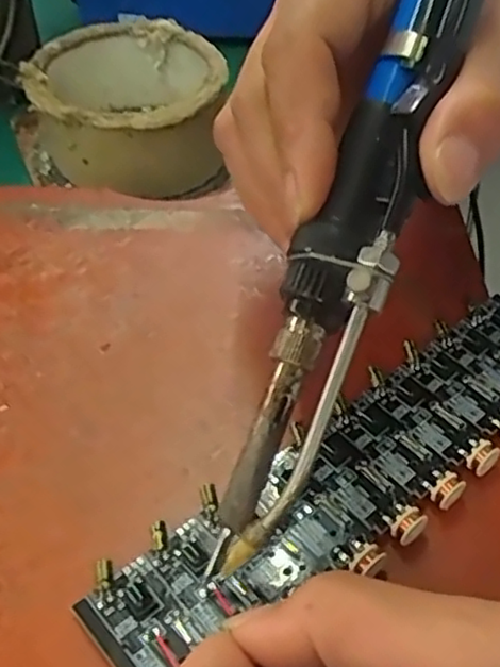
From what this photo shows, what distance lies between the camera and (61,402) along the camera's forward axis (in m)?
0.220

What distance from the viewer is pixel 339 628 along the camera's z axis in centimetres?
13.2

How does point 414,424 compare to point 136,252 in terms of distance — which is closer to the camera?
point 414,424

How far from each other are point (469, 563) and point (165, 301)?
0.434 ft

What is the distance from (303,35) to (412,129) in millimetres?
35

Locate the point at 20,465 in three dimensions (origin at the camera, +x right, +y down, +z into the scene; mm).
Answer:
(-62, 37, 205)

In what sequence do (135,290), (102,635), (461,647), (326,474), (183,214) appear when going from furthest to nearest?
1. (183,214)
2. (135,290)
3. (326,474)
4. (102,635)
5. (461,647)

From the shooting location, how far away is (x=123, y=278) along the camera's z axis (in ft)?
0.847

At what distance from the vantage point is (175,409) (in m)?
0.218

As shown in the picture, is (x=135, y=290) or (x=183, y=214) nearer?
(x=135, y=290)

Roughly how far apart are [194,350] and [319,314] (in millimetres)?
67

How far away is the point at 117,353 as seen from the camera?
23.4cm

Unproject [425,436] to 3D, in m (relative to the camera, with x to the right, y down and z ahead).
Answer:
(0.051, 0.030, 0.201)

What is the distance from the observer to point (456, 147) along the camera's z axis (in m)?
0.169

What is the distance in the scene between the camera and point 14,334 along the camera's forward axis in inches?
9.44

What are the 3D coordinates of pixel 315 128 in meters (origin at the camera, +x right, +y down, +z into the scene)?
(0.017, -0.051, 0.176)

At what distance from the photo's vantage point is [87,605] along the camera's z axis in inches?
6.88

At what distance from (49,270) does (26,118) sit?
0.499 feet

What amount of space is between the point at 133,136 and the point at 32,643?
0.687 feet

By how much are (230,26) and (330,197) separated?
12.13 inches

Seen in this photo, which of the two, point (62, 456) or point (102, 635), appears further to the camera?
point (62, 456)

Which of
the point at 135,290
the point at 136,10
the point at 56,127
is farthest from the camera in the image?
the point at 136,10

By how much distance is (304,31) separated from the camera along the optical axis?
0.581ft
